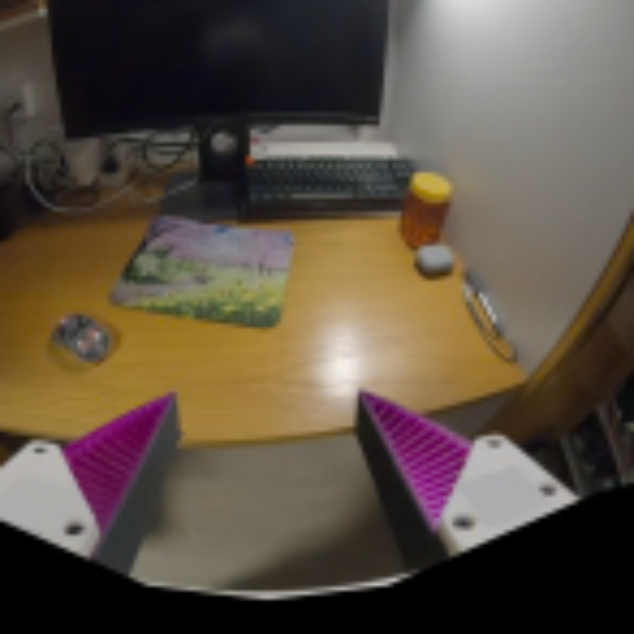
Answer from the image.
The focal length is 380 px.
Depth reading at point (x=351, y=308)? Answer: 56.5 cm
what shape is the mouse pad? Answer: it's roughly a rectangle with rounded corners.
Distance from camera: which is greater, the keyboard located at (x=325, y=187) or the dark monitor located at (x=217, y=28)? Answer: the keyboard
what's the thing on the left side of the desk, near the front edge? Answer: a computer mouse
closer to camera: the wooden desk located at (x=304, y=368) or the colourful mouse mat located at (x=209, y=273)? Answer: the wooden desk
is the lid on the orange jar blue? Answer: no, it's yellow
